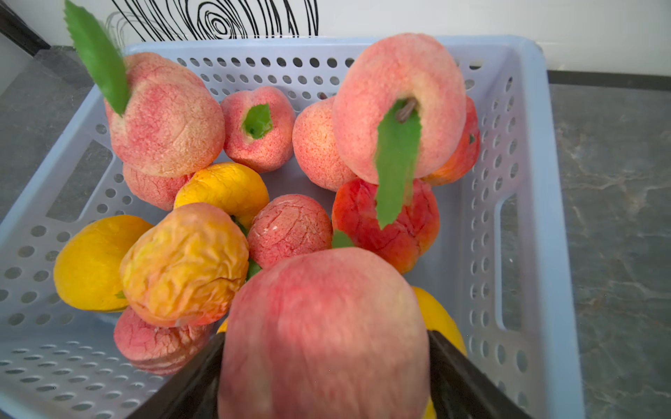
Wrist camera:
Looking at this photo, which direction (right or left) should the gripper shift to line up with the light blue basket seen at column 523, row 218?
right
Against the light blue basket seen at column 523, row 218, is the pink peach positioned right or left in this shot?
left
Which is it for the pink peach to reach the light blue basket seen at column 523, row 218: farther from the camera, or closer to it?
farther
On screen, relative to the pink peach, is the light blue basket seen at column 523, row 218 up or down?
up
